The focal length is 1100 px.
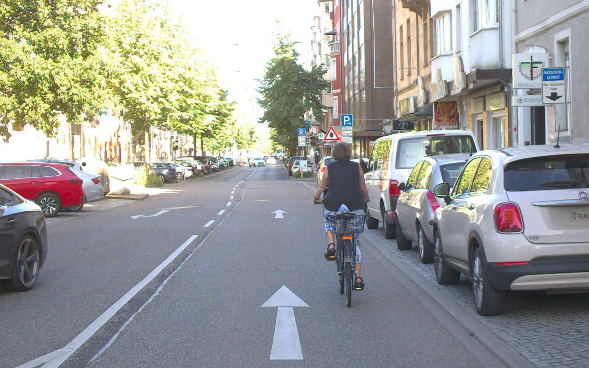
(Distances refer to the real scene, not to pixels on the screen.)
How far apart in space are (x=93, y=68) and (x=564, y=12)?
18761 millimetres

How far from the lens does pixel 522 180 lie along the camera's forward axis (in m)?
10.1

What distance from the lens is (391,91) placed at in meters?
76.1

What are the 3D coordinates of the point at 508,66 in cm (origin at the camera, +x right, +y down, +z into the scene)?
(579, -316, 2974)

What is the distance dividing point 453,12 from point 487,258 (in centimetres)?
2946

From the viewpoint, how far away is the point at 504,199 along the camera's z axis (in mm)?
10181

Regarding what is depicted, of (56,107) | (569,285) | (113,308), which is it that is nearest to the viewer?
(569,285)

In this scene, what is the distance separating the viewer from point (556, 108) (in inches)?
994

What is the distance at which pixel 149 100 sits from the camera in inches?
2491

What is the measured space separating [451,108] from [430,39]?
1034 cm

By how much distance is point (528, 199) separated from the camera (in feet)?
32.6

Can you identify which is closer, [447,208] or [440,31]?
[447,208]

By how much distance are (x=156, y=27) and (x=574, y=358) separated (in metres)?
57.1

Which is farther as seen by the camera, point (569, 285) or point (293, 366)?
point (569, 285)

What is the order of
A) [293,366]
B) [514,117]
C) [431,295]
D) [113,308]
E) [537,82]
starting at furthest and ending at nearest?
[514,117] > [537,82] > [431,295] > [113,308] > [293,366]

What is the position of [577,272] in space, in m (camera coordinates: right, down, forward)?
(2.49, 0.77, 9.65)

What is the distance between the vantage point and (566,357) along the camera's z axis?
8123mm

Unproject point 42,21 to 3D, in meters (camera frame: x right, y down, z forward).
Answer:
(-8.81, -5.64, 38.42)

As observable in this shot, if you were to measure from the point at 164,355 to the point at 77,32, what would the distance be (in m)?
31.6

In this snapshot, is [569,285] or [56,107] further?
[56,107]

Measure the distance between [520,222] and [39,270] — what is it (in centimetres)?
576

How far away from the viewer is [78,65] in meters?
38.6

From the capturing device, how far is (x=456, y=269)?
1264 centimetres
